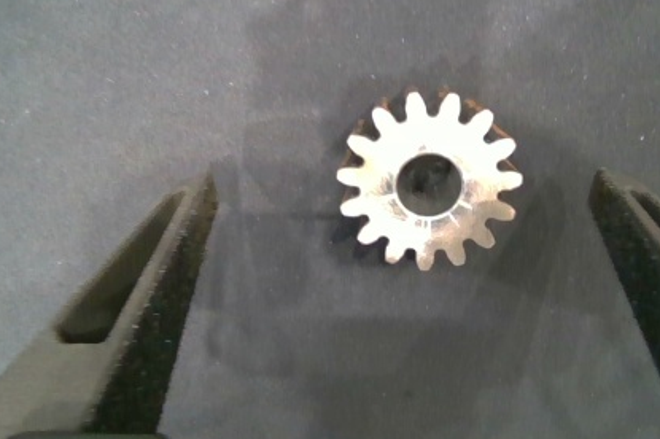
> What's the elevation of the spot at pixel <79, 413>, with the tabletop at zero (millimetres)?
87 millimetres
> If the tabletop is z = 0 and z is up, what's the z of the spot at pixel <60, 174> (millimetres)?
0 millimetres
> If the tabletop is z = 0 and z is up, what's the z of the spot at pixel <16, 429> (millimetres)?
89 millimetres
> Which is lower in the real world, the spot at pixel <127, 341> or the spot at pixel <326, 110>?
The spot at pixel <326, 110>
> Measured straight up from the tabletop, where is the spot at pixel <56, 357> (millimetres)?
78 millimetres
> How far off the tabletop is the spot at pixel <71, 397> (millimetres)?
85 millimetres
